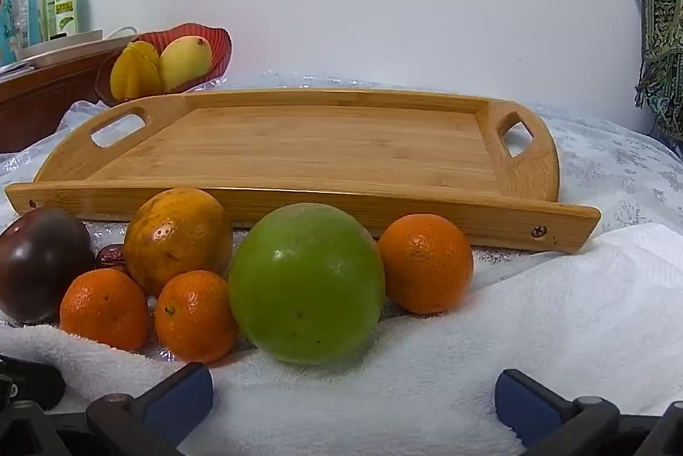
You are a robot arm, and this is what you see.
> In the image, should the wooden sideboard at pixel <9, 115> move up or down to reach the dark purple fruit at pixel <35, 259>?
Down.
> Must the wooden sideboard at pixel <9, 115> go left or right to be in the horizontal centre of the picture?
Right.
> In terms of the image's left and right, which way does the green fruit at pixel <308, 275> go to reach the wooden sideboard at pixel <9, 115>?
Left.
> which way should the dark purple fruit at pixel <35, 259> move sideways to be horizontally centered in the image? one word please.
Right.
> Considering only width, is the green fruit at pixel <308, 275> narrow enough to pass between fingers opened to 1.4 in? Yes or no?
No.
> Given that the dark purple fruit at pixel <35, 259> won't move, must the bamboo tray at pixel <380, 155> go left or right to reach it?
Left.
> Is the bamboo tray at pixel <380, 155> a place that the dark purple fruit at pixel <35, 259> reaches by moving closer to the camera or farther from the camera?
Farther.
> Toward the wooden sideboard at pixel <9, 115>: does the green fruit at pixel <308, 275> go closer to the camera or farther from the camera?
Farther.
